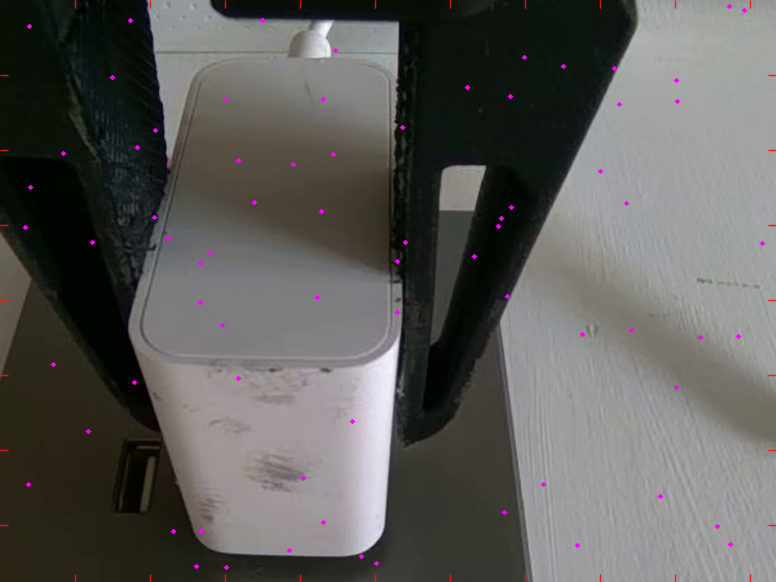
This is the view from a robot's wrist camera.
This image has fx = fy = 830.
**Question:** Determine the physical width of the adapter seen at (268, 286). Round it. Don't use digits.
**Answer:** Three centimetres

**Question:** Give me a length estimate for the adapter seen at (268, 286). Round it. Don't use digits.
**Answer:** Seven centimetres

